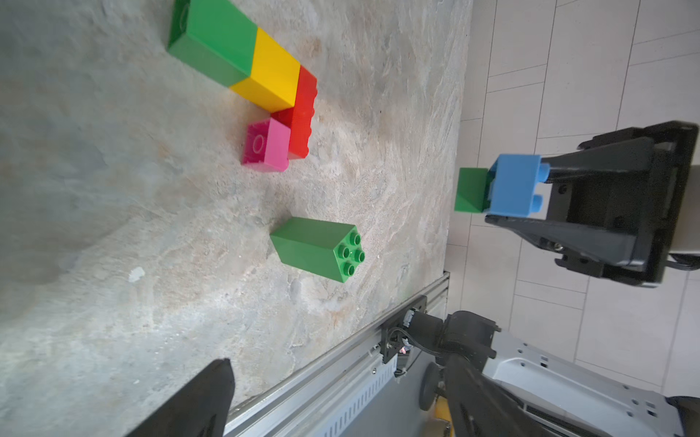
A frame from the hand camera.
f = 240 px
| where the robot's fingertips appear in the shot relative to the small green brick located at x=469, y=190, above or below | below |
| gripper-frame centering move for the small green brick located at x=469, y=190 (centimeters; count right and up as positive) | 9.8, 2.9 |
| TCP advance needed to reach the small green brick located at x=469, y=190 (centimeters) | 11.6 |
